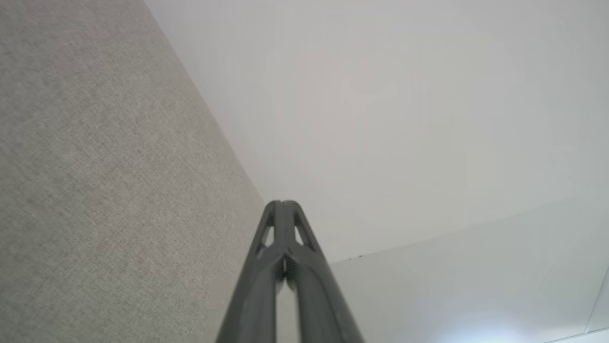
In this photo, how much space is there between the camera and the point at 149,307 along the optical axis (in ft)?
0.64

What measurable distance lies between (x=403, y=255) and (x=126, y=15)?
917mm

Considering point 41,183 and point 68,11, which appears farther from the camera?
point 68,11

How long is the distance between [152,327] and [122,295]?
0.116 ft

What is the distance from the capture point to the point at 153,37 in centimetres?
32.9

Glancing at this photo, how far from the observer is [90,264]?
16.3 cm

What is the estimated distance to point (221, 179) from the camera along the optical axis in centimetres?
36.7

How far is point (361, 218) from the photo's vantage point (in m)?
0.80

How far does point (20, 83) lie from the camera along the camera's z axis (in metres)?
0.15

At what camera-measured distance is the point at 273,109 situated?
0.61 m

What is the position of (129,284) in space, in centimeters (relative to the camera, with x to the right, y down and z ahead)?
(-12.0, 7.8, 18.5)

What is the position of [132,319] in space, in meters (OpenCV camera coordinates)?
(-0.115, 0.099, 0.180)

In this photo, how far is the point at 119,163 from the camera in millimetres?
206

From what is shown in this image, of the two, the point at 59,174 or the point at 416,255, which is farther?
the point at 416,255

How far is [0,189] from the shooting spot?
13.0cm

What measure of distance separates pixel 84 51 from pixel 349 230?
743mm

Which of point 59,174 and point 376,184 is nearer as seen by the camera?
point 59,174

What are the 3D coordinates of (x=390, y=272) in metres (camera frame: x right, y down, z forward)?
(0.286, 0.337, 0.966)

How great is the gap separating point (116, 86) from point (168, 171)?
3.47 inches

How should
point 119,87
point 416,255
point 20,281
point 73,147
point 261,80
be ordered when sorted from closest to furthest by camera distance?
point 20,281, point 73,147, point 119,87, point 261,80, point 416,255

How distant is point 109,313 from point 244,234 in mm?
212

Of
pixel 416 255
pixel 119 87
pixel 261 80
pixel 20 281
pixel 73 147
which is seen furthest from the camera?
pixel 416 255

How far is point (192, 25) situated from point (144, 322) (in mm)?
510
